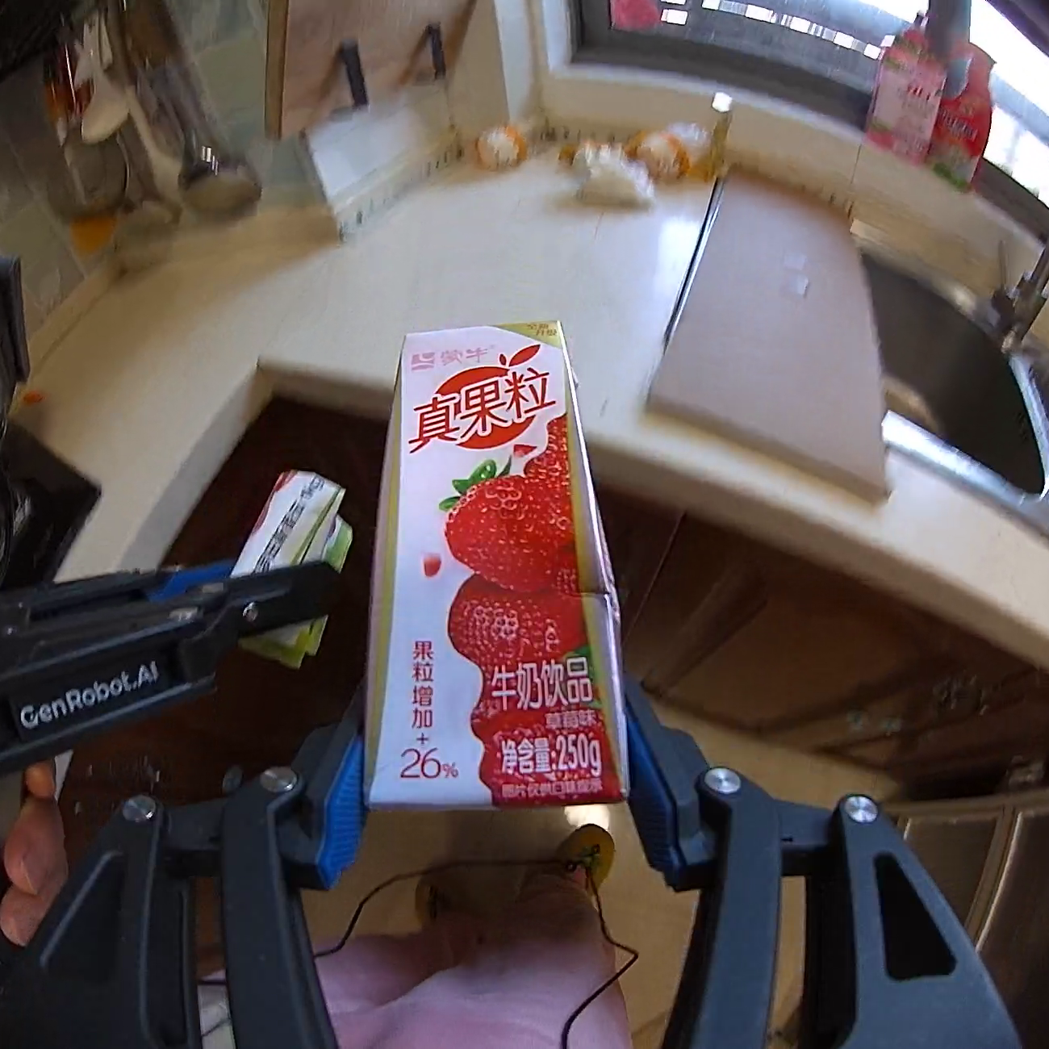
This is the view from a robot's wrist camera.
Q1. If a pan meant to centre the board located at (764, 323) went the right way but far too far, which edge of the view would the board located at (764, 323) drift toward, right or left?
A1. Left.

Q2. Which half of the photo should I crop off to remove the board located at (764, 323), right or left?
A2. Right.

